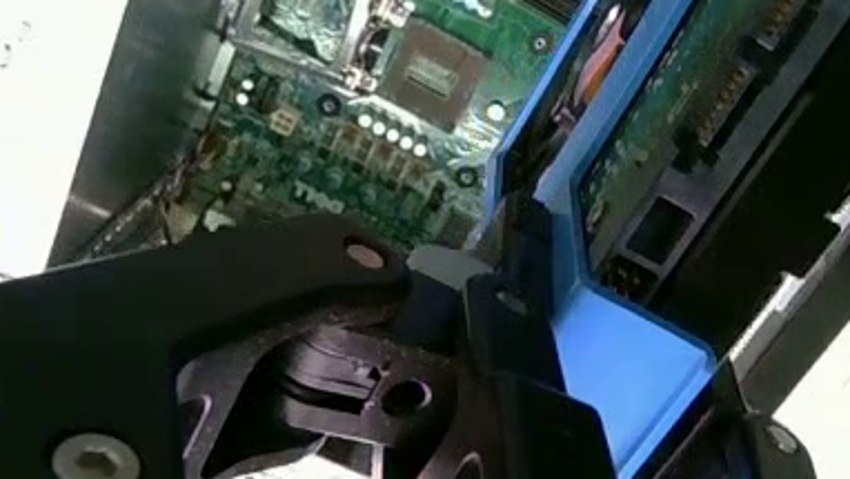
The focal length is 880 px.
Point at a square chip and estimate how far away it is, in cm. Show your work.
Pixel: (432, 72)
Opposite edges: (392, 55), (472, 94)
Span in the image = sqrt((472 - 392)**2 + (94 - 55)**2) = 89 px
Actual span ~ 4.1 cm
Distance = focal length * actual span / span in the image = 880 * 4.1 / 89 = 40.5 cm
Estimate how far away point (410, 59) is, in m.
0.413
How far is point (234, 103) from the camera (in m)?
0.423
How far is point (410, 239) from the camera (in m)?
0.460
